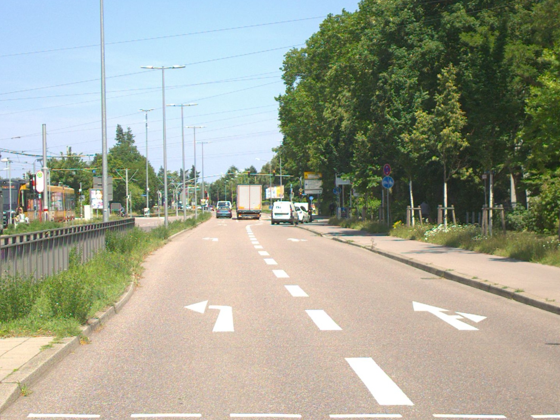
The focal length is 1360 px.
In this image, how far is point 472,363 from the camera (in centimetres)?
1290

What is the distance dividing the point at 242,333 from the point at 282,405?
5695 millimetres

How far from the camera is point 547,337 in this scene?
50.7 ft

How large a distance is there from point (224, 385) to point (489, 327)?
20.4 feet

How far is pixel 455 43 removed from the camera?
59036 mm

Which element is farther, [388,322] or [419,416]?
[388,322]

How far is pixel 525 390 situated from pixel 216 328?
19.8 feet

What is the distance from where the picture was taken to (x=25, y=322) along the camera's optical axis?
14.8 meters

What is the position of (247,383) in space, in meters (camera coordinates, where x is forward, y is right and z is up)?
(11.40, -0.27, -1.45)

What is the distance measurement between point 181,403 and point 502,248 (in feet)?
90.3

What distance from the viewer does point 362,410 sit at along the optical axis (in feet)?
32.5

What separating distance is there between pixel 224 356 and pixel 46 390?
9.29 feet

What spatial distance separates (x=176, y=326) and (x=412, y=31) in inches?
1754

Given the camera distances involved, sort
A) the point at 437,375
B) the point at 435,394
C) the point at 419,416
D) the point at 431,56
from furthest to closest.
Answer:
1. the point at 431,56
2. the point at 437,375
3. the point at 435,394
4. the point at 419,416

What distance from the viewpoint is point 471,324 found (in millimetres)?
17151

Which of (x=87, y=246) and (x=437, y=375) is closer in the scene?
(x=437, y=375)

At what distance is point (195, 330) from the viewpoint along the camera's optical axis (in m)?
16.1

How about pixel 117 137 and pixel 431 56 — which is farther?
pixel 431 56

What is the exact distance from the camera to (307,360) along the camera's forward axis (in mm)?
13060

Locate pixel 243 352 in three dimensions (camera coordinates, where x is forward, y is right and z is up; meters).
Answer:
(13.75, -0.37, -1.43)

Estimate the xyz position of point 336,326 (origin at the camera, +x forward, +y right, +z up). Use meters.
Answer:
(16.72, 0.70, -1.42)

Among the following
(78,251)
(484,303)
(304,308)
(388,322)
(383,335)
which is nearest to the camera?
(383,335)

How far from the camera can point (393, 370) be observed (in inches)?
481
